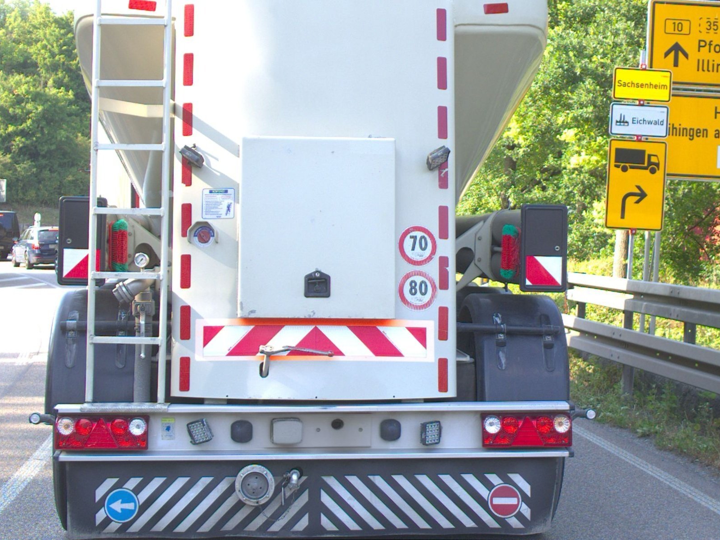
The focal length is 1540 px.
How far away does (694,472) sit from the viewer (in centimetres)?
1049

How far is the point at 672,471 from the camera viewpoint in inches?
413

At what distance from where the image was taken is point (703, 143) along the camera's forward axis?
17.6 m

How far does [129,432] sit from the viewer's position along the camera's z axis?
6983 mm

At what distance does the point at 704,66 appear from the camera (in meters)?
17.6

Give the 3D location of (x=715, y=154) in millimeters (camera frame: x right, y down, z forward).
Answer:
(4057, -1311, 17576)

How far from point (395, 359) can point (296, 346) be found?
0.47 meters

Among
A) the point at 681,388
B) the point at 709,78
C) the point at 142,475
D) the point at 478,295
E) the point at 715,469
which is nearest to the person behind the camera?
the point at 142,475

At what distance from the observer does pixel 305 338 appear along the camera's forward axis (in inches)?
280

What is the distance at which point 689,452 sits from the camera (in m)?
10.9

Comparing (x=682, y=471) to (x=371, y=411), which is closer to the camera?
(x=371, y=411)

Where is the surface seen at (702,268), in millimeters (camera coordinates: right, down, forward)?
(6958, -35, 31310)

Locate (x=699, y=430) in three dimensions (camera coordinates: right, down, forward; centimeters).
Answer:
(264, 123, 1195)

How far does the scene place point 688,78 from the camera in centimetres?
1752

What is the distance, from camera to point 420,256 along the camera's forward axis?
729cm

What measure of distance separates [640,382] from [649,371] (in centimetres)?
79

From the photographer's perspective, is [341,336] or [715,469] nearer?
[341,336]

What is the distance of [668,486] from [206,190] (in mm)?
3921

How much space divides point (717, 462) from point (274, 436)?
4341 millimetres

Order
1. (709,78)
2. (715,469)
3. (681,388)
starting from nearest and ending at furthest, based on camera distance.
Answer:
1. (715,469)
2. (681,388)
3. (709,78)

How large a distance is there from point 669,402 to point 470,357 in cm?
505

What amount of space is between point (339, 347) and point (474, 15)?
69.5 inches
